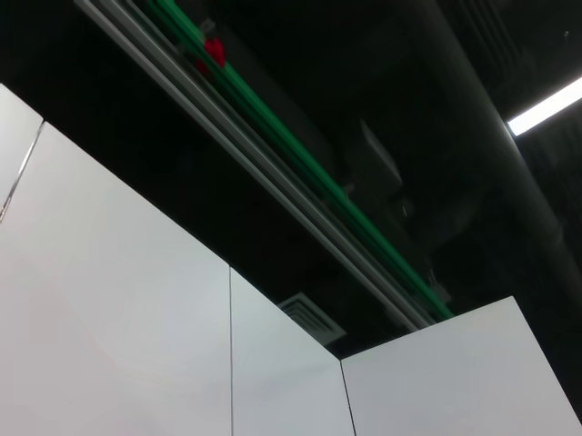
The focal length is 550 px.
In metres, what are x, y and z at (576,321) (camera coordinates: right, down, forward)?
(2.151, 0.745, 4.137)

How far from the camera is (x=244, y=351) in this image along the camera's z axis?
916 millimetres

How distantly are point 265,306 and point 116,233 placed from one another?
0.39 m

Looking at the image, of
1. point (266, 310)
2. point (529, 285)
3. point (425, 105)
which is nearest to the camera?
point (266, 310)

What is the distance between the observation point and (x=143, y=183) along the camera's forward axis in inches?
95.29

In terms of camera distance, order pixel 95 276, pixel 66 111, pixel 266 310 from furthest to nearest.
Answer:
1. pixel 66 111
2. pixel 266 310
3. pixel 95 276

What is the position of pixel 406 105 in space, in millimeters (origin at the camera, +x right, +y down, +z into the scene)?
(586, -553, 2671)

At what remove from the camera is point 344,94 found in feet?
8.48

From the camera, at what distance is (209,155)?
2.32 meters

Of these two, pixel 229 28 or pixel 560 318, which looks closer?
pixel 229 28

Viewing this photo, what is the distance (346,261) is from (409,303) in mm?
613

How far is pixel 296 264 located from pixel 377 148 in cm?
74.4

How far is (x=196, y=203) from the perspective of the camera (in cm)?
253.5

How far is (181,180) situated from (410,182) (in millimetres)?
1282

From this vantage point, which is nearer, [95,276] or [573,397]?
[95,276]

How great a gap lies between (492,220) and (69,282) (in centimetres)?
303.5

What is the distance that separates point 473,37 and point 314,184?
998 mm

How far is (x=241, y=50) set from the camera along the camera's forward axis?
7.400ft

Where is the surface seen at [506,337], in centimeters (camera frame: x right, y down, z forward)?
(44.4, 23.4, 111.8)

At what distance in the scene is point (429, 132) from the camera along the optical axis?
279.5 centimetres

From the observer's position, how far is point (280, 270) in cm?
298.1

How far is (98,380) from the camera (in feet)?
1.99

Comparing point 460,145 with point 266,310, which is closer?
point 266,310
